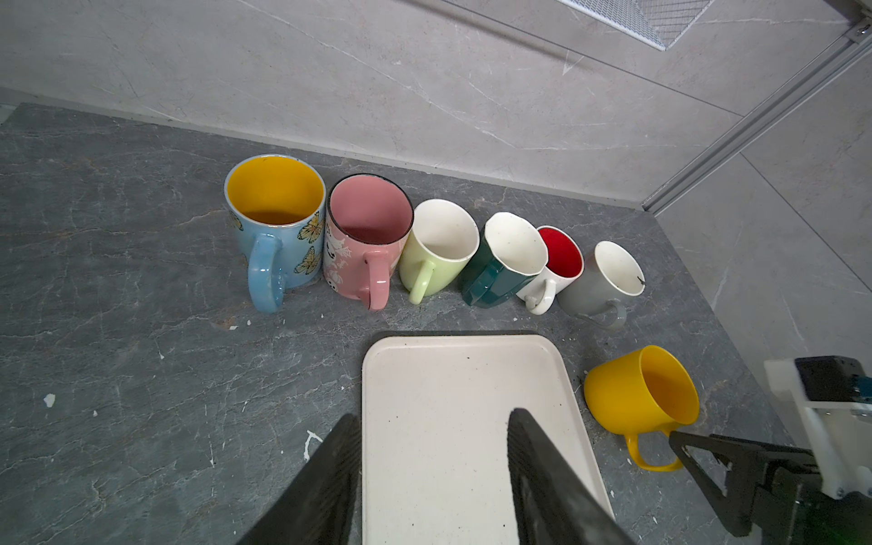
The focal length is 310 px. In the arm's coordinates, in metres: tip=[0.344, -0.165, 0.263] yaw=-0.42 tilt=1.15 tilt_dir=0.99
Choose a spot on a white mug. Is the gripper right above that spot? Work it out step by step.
White mug: at (561, 254)
Where the gripper would land: (344, 485)
Offset right in the picture: about 0.266 m
Offset up in the picture: about 0.263 m
Picture right, in the arm's axes = (cos(yaw), sin(yaw)) = (cos(-0.42), sin(-0.42)) = (0.913, -0.408)
Picture up, in the arm's axes = (-sin(yaw), cos(yaw)) = (0.408, 0.913)
Move = offset right * picture right + offset up * picture up = 0.266 * (0.913, -0.408) + 0.263 * (0.408, 0.913) = (0.350, 0.132) m
Goal = tip + move = (0.344, -0.165) + (0.350, 0.132) = (0.694, -0.033) m
Distance to move = sqrt(0.350^2 + 0.132^2) = 0.374 m
Lined up (within 0.02 m)? 0.374 >= 0.02, so no
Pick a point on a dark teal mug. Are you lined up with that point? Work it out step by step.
Dark teal mug: at (513, 235)
Where the gripper would land: (344, 485)
Offset right in the picture: about 0.158 m
Offset up in the picture: about 0.239 m
Picture right, in the arm's axes = (cos(yaw), sin(yaw)) = (cos(-0.42), sin(-0.42)) = (0.913, -0.408)
Picture up, in the arm's axes = (-sin(yaw), cos(yaw)) = (0.408, 0.913)
Move = offset right * picture right + offset up * picture up = 0.158 * (0.913, -0.408) + 0.239 * (0.408, 0.913) = (0.242, 0.154) m
Goal = tip + move = (0.344, -0.165) + (0.242, 0.154) = (0.586, -0.011) m
Distance to move = sqrt(0.242^2 + 0.154^2) = 0.287 m
Lined up (within 0.02 m)? 0.287 >= 0.02, so no
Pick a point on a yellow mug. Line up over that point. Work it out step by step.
Yellow mug: at (640, 392)
Where the gripper would land: (344, 485)
Offset right in the picture: about 0.296 m
Offset up in the picture: about 0.075 m
Picture right, in the arm's axes = (cos(yaw), sin(yaw)) = (cos(-0.42), sin(-0.42)) = (0.913, -0.408)
Picture up, in the arm's axes = (-sin(yaw), cos(yaw)) = (0.408, 0.913)
Move = offset right * picture right + offset up * picture up = 0.296 * (0.913, -0.408) + 0.075 * (0.408, 0.913) = (0.301, -0.052) m
Goal = tip + move = (0.344, -0.165) + (0.301, -0.052) = (0.645, -0.217) m
Distance to move = sqrt(0.301^2 + (-0.052)^2) = 0.305 m
Already lined up (within 0.02 m)? 0.305 >= 0.02, so no
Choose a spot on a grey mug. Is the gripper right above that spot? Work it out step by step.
Grey mug: at (610, 282)
Where the gripper would land: (344, 485)
Offset right in the picture: about 0.294 m
Offset up in the picture: about 0.199 m
Picture right, in the arm's axes = (cos(yaw), sin(yaw)) = (cos(-0.42), sin(-0.42)) = (0.913, -0.408)
Picture up, in the arm's axes = (-sin(yaw), cos(yaw)) = (0.408, 0.913)
Move = offset right * picture right + offset up * picture up = 0.294 * (0.913, -0.408) + 0.199 * (0.408, 0.913) = (0.350, 0.062) m
Goal = tip + move = (0.344, -0.165) + (0.350, 0.062) = (0.694, -0.103) m
Distance to move = sqrt(0.350^2 + 0.062^2) = 0.355 m
Lined up (within 0.02 m)? 0.355 >= 0.02, so no
